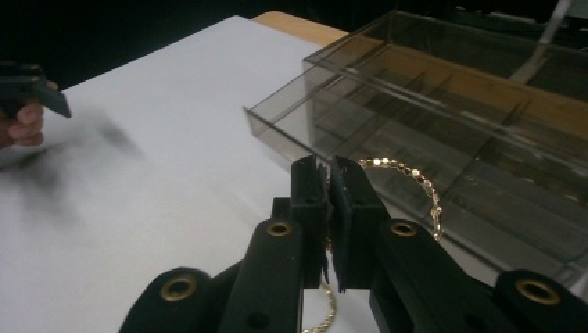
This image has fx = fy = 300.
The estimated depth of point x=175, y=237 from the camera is 27.3 cm.
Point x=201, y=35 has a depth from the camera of 58.0 cm.
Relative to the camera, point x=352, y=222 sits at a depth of 7.5 cm.
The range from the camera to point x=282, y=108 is 25.5 cm.
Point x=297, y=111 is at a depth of 27.2 cm.
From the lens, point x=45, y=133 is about 40.7 cm away.
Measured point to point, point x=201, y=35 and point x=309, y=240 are 59.9 cm apart.
